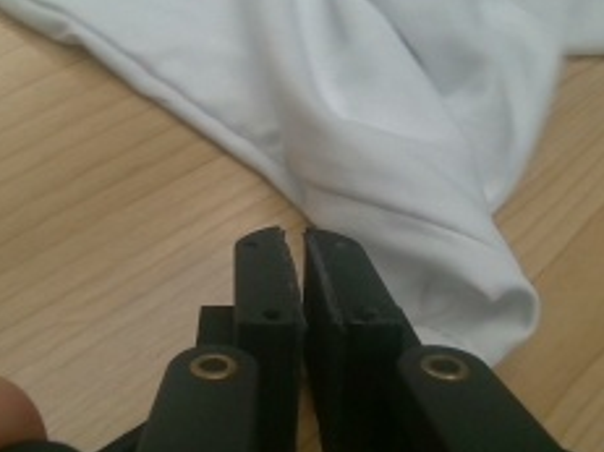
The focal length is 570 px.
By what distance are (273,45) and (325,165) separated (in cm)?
4.3

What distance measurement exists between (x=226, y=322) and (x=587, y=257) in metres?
0.10

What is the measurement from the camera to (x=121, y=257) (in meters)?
0.11

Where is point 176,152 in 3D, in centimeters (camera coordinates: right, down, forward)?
(-2.9, -1.7, 13.0)

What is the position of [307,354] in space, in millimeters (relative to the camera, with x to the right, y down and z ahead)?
(1, 21, 92)

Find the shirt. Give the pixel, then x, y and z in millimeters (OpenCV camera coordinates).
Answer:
(396,100), at (21, -29, 136)

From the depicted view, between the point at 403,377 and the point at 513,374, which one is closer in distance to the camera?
the point at 403,377

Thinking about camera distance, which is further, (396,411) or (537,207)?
(537,207)

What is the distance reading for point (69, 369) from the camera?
3.88 inches

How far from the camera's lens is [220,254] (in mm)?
119

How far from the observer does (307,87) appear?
0.13m

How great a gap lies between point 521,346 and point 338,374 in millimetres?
52

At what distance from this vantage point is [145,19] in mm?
142

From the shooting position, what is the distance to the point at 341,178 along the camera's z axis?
0.12 m

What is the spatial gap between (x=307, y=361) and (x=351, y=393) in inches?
0.62

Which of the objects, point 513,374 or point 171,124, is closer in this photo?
point 513,374

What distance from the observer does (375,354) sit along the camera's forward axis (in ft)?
0.25

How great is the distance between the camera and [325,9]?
0.16m
